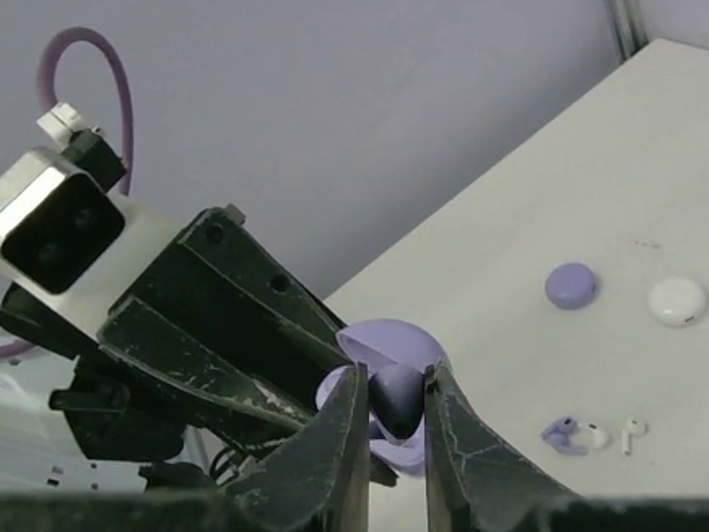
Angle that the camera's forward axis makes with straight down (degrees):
54 deg
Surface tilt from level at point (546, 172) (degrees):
0 deg
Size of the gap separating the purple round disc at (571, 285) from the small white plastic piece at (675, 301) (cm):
5.5 centimetres
